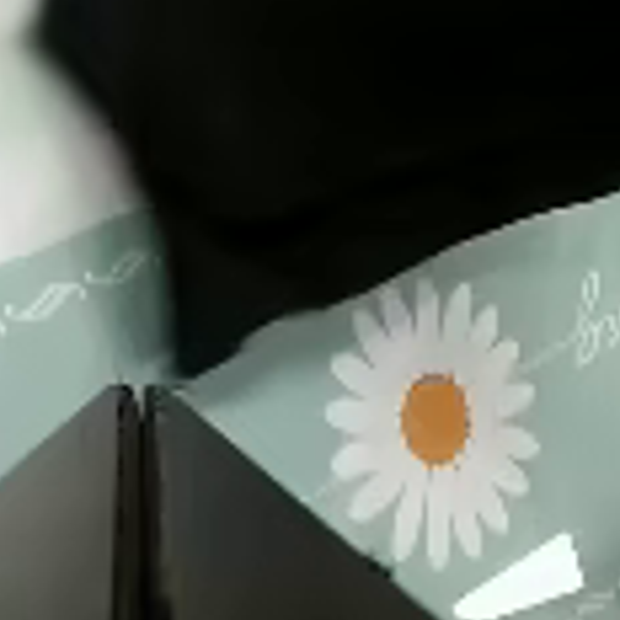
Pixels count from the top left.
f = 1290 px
When you look at this picture and think about how far things are from the camera, which would you say is nearer, the spot at (x=237, y=419) or the spot at (x=494, y=553)?
the spot at (x=237, y=419)
How far is the spot at (x=237, y=419) located from the spot at (x=275, y=13)?
15.7 cm
How far off is the spot at (x=72, y=344) from whoever took this picture?
46.1 cm
What is the depth value of the spot at (x=275, y=13)?
48.1 cm
Give the depth of the spot at (x=334, y=419) relative to the camera.
53.2 cm
Please give distance of the spot at (x=334, y=419) from the spot at (x=366, y=307).
5.0 cm
Say the depth of the spot at (x=366, y=307).
54.7 cm
Not the pixel distance, the real one: how far is the spot at (x=494, y=585) from the spot at (x=72, y=344)?
22.9 cm
